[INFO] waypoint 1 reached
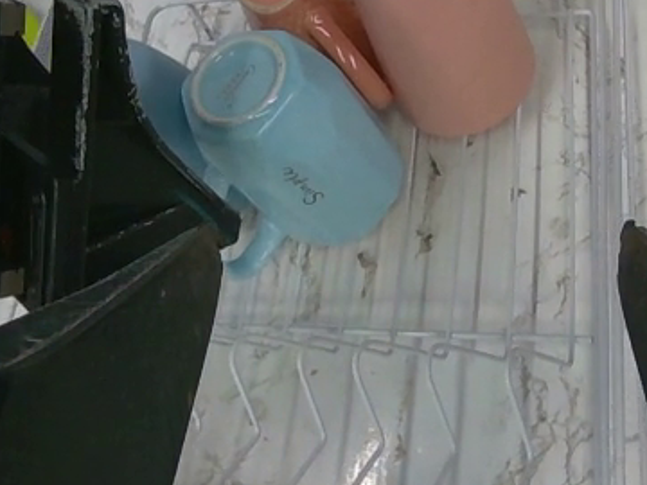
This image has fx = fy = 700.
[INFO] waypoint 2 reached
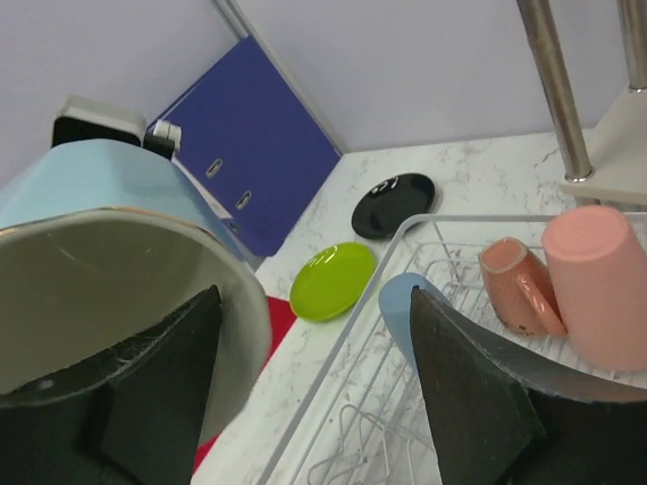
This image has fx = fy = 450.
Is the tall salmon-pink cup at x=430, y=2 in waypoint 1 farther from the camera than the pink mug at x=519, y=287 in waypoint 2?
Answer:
no
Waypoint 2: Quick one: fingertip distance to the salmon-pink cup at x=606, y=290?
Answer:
28.2 centimeters
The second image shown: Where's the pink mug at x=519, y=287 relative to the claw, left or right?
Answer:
right
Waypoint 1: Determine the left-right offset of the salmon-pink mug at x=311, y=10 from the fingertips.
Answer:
left: 5.5 centimeters
